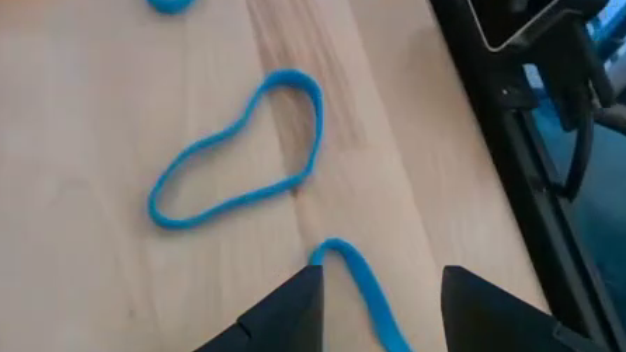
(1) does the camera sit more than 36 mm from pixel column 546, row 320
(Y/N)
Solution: Y
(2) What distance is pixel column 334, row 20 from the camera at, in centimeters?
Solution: around 19.8 cm
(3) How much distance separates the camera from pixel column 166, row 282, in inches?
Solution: around 5.1 in
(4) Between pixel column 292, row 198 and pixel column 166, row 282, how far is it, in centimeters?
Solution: around 4.8 cm
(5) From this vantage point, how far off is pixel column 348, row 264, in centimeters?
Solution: around 14.8 cm
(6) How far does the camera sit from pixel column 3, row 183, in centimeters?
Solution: around 12.9 cm
